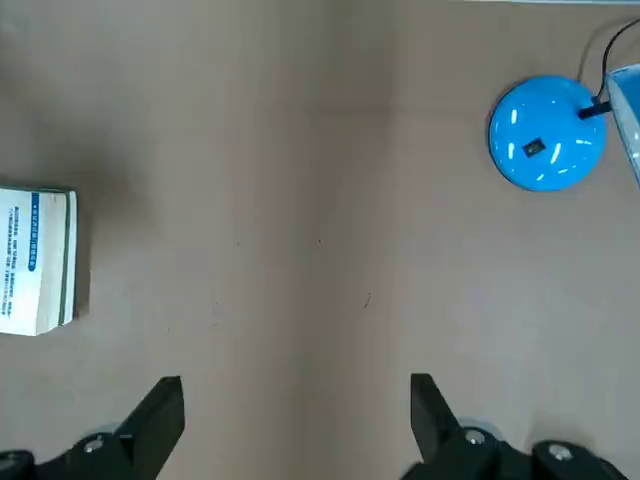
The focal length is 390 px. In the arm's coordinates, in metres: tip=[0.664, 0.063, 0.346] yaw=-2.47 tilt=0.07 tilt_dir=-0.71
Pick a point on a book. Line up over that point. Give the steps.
Book: at (38, 217)
Where the gripper would land: (319, 272)
Offset right in the image ≈ -0.323 m
Offset up in the image ≈ 0.073 m
Image right, in the arm's axes = (cos(yaw), sin(yaw)) = (cos(-2.47), sin(-2.47)) = (-0.783, -0.622)
Image up, in the arm's axes = (-sin(yaw), cos(yaw)) = (0.622, -0.783)
Move = offset right · image right + offset up · image up = -0.323 · (-0.783, -0.622) + 0.073 · (0.622, -0.783) = (0.298, 0.144) m
Target = tip + move = (0.664, 0.063) + (0.298, 0.144) = (0.962, 0.207) m
Length of the move = √(0.298² + 0.144²) = 0.331 m
Already lined up (within 0.02 m)? 0.331 ≥ 0.02, so no
